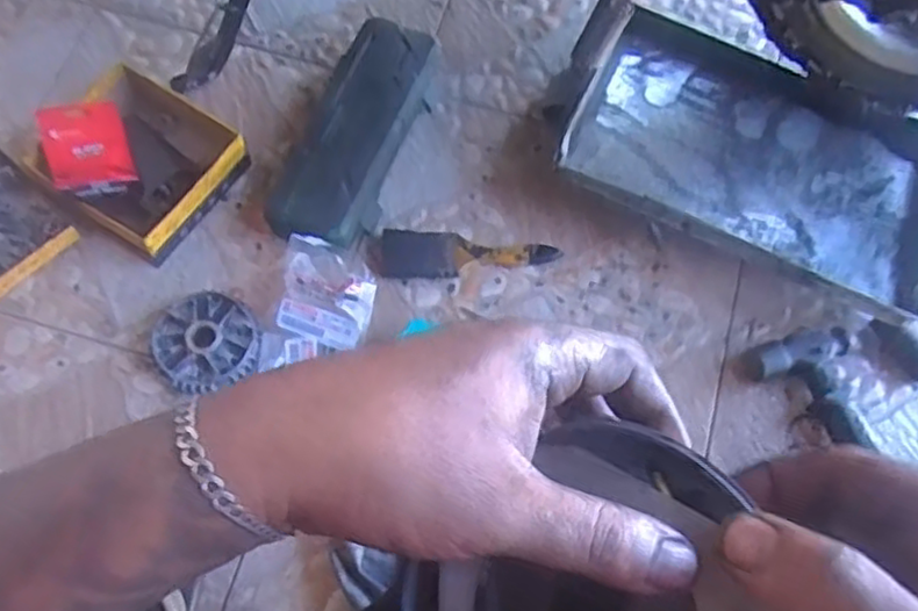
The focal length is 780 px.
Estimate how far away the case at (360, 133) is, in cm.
85.4
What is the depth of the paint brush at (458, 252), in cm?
82.9
